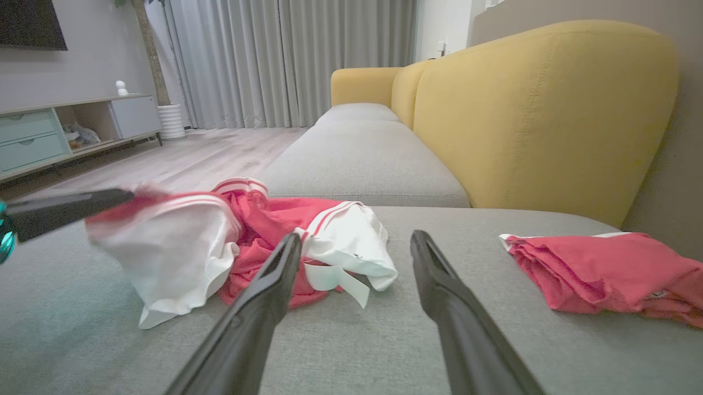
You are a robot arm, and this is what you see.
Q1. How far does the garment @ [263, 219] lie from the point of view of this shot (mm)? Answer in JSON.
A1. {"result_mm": 258}

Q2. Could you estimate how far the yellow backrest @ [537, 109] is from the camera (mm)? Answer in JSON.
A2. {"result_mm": 485}

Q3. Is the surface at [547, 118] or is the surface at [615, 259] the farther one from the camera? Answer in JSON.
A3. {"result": "surface at [547, 118]"}

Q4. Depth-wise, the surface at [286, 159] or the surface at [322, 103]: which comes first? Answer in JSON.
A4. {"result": "surface at [286, 159]"}

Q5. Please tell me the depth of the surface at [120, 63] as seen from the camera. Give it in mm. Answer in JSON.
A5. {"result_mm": 2565}

